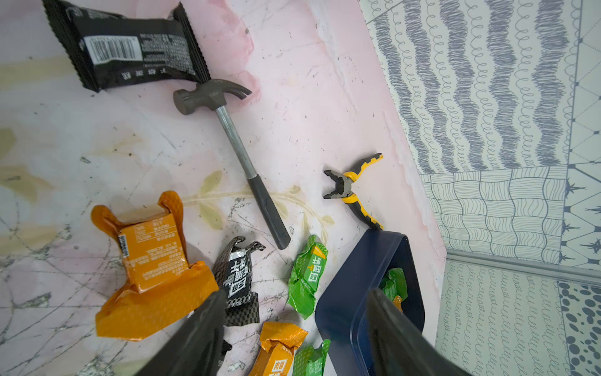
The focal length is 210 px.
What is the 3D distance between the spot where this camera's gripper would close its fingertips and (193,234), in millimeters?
117

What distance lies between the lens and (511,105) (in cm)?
41.4

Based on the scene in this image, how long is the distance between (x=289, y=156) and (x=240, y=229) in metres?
0.099

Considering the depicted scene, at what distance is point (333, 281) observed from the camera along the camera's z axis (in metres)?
0.293

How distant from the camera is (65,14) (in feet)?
0.395

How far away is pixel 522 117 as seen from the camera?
1.377 feet

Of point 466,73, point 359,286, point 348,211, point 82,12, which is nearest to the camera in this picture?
point 82,12

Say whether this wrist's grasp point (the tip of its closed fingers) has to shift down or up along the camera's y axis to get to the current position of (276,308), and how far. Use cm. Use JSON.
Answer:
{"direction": "down", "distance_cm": 7.7}

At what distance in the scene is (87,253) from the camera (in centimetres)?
13.1

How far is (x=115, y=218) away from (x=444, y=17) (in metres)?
0.539

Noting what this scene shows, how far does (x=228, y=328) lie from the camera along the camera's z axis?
19.1 centimetres

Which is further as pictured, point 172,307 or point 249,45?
point 249,45

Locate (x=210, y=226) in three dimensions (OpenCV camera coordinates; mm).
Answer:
(-75, 35, 184)

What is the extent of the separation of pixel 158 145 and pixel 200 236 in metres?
0.075

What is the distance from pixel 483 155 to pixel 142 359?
2.259 ft

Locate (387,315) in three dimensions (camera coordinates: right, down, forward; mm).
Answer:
(34, 46, 77)

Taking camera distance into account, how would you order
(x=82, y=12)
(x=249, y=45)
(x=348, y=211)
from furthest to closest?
(x=348, y=211), (x=249, y=45), (x=82, y=12)

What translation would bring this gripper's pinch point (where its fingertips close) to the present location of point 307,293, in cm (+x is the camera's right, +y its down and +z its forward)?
(1.2, 6.5, 14.0)

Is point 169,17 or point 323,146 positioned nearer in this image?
point 169,17

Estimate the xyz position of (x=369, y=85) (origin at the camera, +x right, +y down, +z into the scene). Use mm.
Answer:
(140, -174, 404)

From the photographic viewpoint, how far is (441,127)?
0.509 m

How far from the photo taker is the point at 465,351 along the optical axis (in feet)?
2.089

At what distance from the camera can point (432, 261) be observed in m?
0.643

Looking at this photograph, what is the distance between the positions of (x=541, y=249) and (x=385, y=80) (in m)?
0.677

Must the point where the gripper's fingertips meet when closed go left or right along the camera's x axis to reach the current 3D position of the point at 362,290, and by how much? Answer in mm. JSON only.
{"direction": "right", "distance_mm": 82}

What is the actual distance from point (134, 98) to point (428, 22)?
0.488 m
